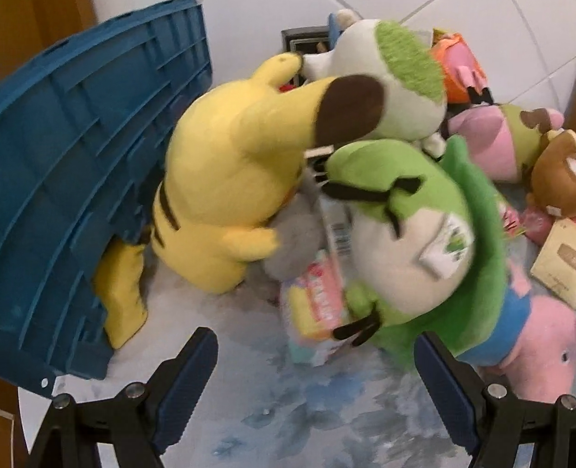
[request] Please tell me the depth of the point at 348,156 as seen from the camera.
[reply] 19.4 centimeters
[request] what depth is the point at 110,393 at
[reply] 25.6 centimeters
[request] Depth of the point at 331,443 from the viewer?
[reply] 20.8 centimeters
[request] What's the camera's distance to the point at 246,162?
[reply] 19.3 centimeters
[request] Depth reading at the point at 403,102?
[reply] 23.2 centimeters
[request] Measure how far the point at 403,102 and the point at 425,101 are from each other.
[reply] 2.3 centimeters
